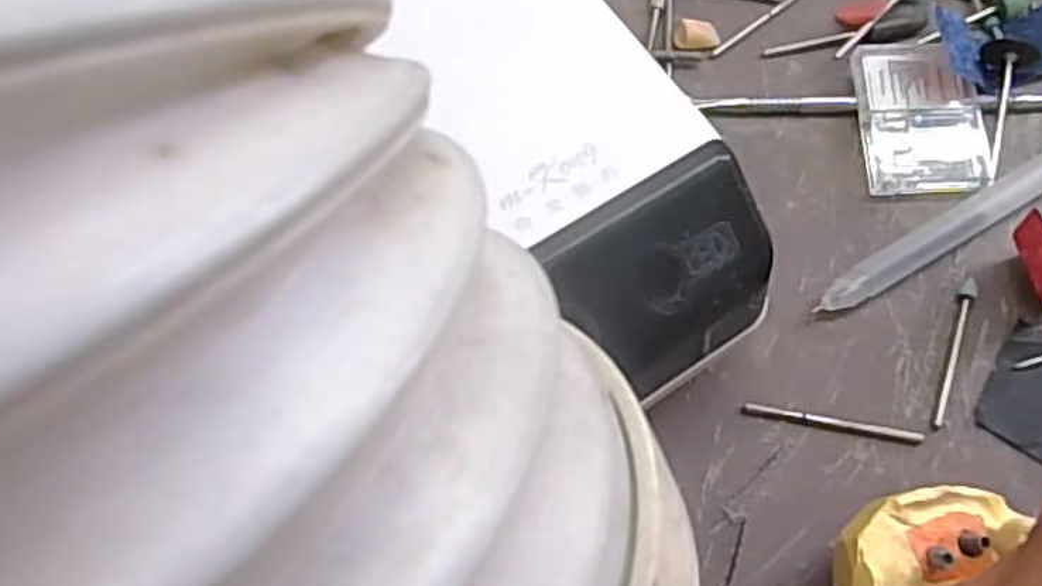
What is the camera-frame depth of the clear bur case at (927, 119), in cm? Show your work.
Edges: (919, 41), (919, 197)
Physical size across the view: about 4.5 cm
Size in the image = 197 - 41 = 156 px
Focal length: about 900 px
Distance from the camera = focal length * physical size / size in the image = 900 * 4.5 / 156 = 26.0 cm
